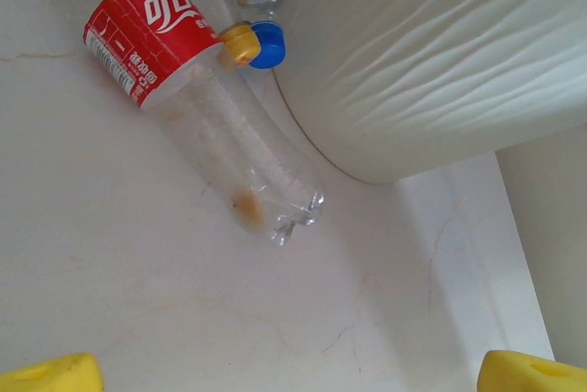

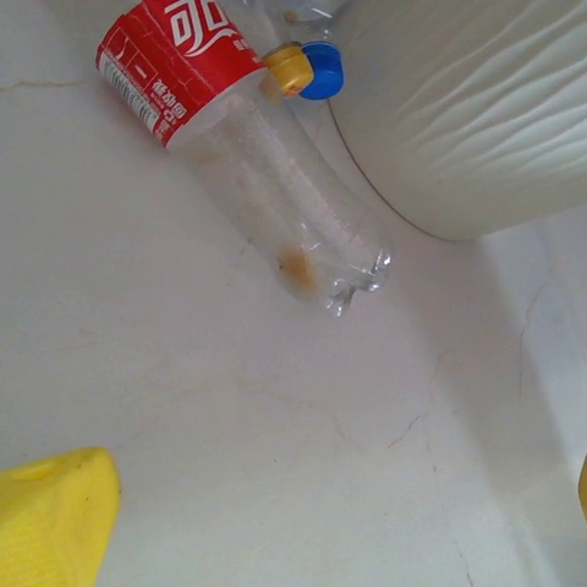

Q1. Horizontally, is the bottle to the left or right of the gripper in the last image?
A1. left

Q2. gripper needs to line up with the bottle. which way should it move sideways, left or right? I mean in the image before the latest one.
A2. left

